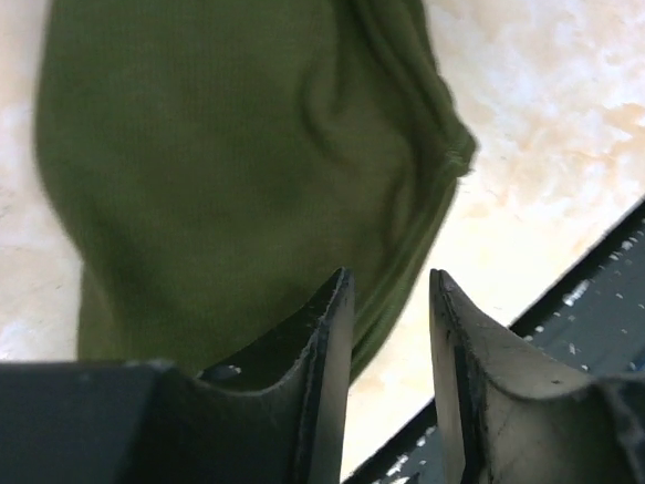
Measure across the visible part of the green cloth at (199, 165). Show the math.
True size ≈ 15.6 cm
Edges: (39, 165), (468, 165)
Apparent size = 468 − 39 = 429 px
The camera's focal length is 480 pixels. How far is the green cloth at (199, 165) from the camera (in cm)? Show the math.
Depth = focal length × true size ÷ apparent size = 480 × 15.6 ÷ 429 = 17.5 cm
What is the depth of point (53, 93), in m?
0.151
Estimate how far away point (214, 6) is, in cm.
16.7
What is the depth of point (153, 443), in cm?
3.4
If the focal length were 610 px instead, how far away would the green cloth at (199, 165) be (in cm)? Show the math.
Depth = focal length × true size ÷ apparent size = 610 × 15.6 ÷ 429 = 22.2 cm
